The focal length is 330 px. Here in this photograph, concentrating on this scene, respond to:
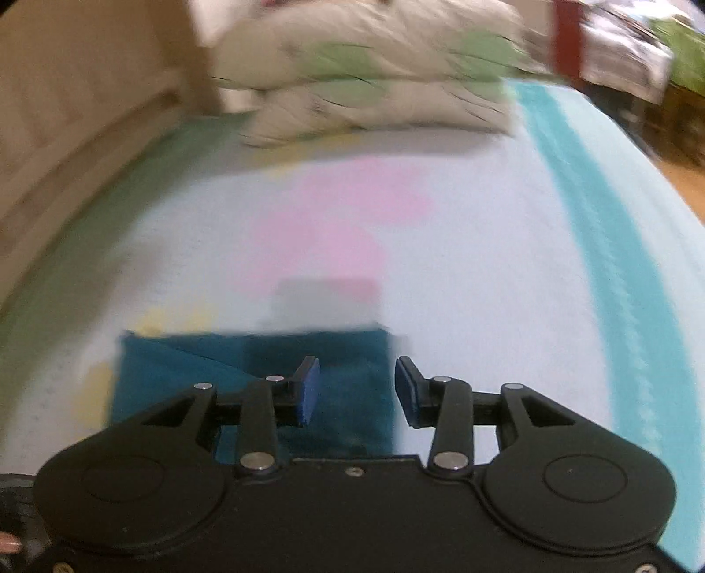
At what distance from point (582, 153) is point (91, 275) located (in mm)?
926

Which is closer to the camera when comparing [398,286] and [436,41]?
[398,286]

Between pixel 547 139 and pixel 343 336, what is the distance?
1.693ft

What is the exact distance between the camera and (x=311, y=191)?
18.68 inches

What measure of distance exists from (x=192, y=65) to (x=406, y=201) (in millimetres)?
1078

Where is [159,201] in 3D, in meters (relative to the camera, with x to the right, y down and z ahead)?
(-0.434, -0.200, 0.613)

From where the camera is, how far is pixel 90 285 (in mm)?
458

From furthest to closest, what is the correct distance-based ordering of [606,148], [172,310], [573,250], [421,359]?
[606,148] → [172,310] → [573,250] → [421,359]

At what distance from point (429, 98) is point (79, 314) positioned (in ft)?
2.35

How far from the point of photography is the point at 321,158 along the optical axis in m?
0.55

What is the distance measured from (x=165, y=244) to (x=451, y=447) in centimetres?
54.2

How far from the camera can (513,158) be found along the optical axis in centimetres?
44.3

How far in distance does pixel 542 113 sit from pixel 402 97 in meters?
0.33

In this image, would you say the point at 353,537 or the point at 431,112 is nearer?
the point at 353,537

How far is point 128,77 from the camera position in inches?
28.23

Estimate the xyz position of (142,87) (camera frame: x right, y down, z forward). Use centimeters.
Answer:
(-69.3, -66.4, 74.5)

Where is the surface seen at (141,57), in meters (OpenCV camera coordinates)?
(-0.745, -0.814, 0.736)

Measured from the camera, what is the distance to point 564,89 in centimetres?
68.8

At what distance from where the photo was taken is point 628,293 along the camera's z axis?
0.25m

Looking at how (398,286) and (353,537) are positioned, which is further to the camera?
(398,286)

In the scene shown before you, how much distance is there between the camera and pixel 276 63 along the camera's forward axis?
49.5cm

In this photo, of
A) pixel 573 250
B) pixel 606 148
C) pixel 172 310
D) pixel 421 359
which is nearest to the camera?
pixel 421 359

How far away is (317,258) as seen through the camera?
367 millimetres
